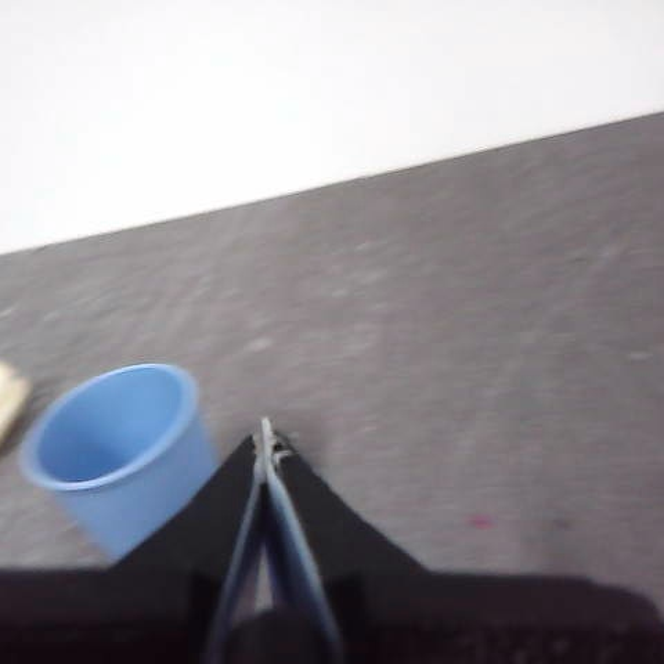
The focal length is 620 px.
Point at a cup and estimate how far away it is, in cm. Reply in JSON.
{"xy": [119, 448], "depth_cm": 33.6}
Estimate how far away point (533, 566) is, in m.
0.28
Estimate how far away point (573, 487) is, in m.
0.31
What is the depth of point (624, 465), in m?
0.31
